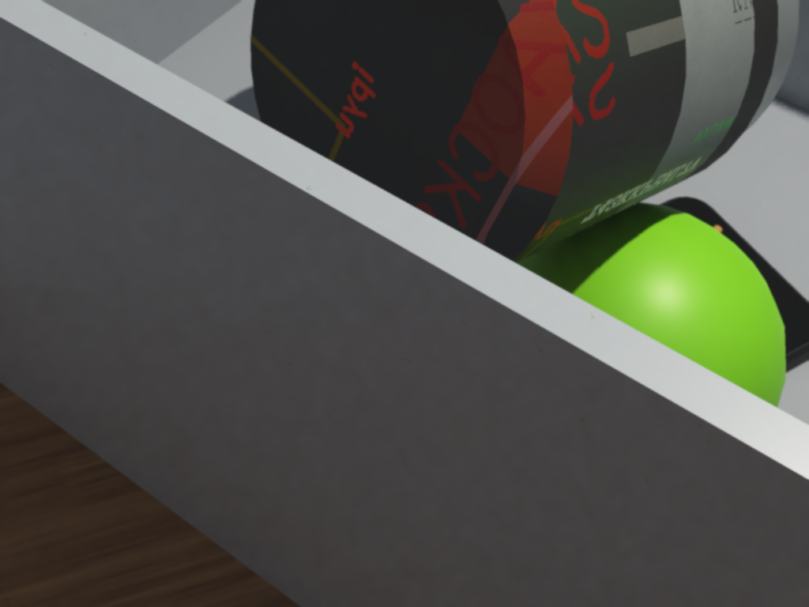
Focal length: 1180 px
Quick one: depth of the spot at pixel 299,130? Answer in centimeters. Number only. 24.7
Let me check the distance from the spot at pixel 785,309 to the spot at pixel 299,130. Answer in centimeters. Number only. 18.0
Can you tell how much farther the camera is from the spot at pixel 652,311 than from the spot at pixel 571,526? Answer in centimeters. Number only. 7.6
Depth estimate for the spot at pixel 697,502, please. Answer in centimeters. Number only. 15.9
